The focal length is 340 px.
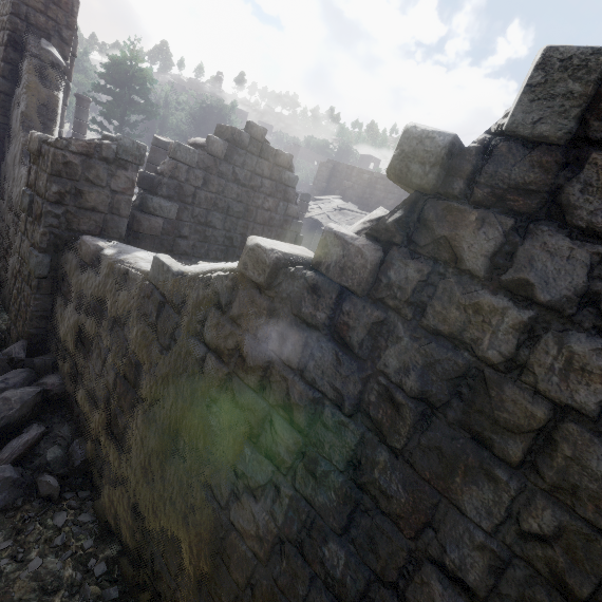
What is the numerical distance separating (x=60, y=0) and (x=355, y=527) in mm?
12698

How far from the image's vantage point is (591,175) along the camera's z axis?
63.8 inches

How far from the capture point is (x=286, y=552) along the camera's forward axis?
286cm

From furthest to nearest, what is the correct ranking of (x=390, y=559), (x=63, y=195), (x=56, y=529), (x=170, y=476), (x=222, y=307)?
(x=63, y=195) > (x=56, y=529) > (x=170, y=476) > (x=222, y=307) > (x=390, y=559)

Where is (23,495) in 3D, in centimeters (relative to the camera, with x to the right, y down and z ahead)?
(-372, 260, 463)

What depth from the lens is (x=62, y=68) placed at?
8.21 metres

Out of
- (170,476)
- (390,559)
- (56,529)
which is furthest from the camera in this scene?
(56,529)

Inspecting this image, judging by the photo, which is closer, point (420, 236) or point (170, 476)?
point (420, 236)

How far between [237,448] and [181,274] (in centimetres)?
204

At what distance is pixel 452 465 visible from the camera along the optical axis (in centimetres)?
205

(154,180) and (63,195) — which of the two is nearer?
(63,195)

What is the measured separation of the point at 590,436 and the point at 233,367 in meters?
2.59

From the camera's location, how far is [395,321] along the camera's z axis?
2.27 m

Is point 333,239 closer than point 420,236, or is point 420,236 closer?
point 420,236

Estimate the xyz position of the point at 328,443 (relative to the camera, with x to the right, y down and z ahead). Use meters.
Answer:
(0.21, 1.07, 2.62)

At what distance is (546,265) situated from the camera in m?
1.74

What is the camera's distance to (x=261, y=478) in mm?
3038

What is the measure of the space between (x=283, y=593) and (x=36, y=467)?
13.5 ft

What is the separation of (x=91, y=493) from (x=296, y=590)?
12.2ft

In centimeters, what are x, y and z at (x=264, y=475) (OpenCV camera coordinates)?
(-32, 151, 301)

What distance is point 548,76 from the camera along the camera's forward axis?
5.54 feet

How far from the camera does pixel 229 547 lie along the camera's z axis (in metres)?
3.28

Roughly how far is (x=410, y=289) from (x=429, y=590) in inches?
72.6
